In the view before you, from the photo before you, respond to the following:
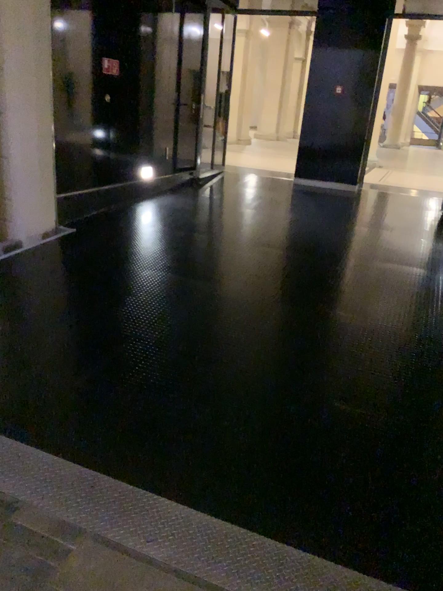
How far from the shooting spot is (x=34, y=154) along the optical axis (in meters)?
4.78

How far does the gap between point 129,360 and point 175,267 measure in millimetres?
1535

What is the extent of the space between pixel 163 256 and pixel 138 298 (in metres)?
0.92

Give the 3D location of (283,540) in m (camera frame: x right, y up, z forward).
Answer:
(0.23, -0.93, 1.81)

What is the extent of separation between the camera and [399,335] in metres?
3.37

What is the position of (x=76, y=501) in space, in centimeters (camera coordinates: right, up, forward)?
(-57, -83, 192)

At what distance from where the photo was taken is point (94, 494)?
196 cm

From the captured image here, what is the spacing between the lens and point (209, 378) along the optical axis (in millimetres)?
2773

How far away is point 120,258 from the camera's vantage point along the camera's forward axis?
4.42 m

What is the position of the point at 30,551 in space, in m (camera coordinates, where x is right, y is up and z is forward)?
(-0.66, -0.91, 1.71)

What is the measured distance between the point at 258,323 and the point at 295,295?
59 cm

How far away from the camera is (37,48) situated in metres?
4.44

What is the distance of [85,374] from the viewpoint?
8.97 feet

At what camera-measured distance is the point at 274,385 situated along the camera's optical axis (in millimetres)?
2758

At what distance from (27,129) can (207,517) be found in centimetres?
413

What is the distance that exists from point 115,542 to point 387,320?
97.5 inches

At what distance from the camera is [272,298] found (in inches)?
151

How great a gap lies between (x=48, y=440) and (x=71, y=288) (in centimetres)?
172
